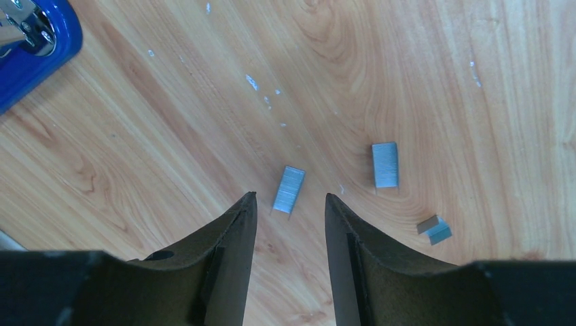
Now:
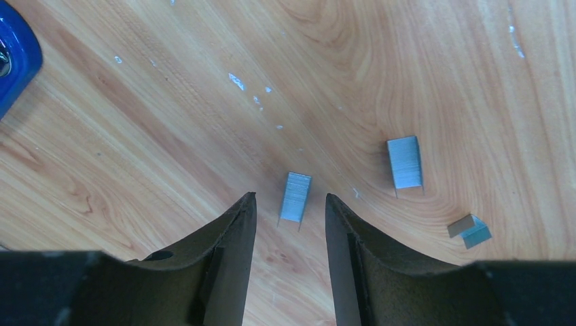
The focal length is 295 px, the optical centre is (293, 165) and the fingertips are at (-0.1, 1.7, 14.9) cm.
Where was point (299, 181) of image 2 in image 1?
[293, 175]
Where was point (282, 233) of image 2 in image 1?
[272, 223]
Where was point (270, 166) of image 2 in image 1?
[269, 158]
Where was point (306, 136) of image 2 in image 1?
[304, 135]
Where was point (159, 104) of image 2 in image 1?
[180, 95]
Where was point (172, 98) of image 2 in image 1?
[193, 91]
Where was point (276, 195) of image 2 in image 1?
[272, 186]
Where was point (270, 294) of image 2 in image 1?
[253, 285]
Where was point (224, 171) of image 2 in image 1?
[228, 160]
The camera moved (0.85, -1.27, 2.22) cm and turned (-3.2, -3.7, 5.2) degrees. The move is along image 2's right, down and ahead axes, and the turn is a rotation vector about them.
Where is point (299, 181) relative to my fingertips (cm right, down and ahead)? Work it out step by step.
In image 1: (293, 175)
Lens distortion: small
Without the rotation = (293, 175) rotated by (3.2, 3.7, -5.2) degrees = (312, 158)
Shift in y = 158 − 181 = -23 px
Pixels from centre = 158 − 165 = -7 px
Depth = (focal length × move down − pixels from centre × move ahead) / shift = (295 × (-1.27) − (-7) × 2.22) / (-23) = (-374.65 − (-15.54)) / (-23) = -359.11 / (-23) = 15.6 cm
Right of the camera = (x − centre x) × depth / focal length = (299 − 293) × 15.6 / 295 = 0.3 cm
Down from the camera = (y − centre y) × depth / focal length = (181 − 165) × 15.6 / 295 = 0.8 cm
From the fingertips = (right, down, depth) − fingertips = (0.3, 0.8, 15.6) − (-0.1, 1.7, 14.9) = (0.4, -0.9, 0.7) cm
Between the fingers? maybe
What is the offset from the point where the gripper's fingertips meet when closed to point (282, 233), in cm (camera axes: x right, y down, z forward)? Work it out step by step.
In image 1: (272, 223)
Lens distortion: small
Without the rotation = (272, 223) rotated by (3.2, 3.7, -5.2) degrees = (296, 207)
Shift in y = 207 − 233 = -26 px
Pixels from centre = 207 − 165 = 42 px
Depth = (focal length × move down − pixels from centre × move ahead) / shift = (295 × (-1.27) − 42 × 2.22) / (-26) = (-374.65 − 93.24) / (-26) = -467.89 / (-26) = 18.0 cm
Right of the camera = (x − centre x) × depth / focal length = (282 − 293) × 18.0 / 295 = -0.7 cm
Down from the camera = (y − centre y) × depth / focal length = (233 − 165) × 18.0 / 295 = 4.1 cm
From the fingertips = (right, down, depth) − fingertips = (-0.7, 4.1, 18.0) − (-0.1, 1.7, 14.9) = (-0.6, 2.4, 3.1) cm
Between the fingers? no
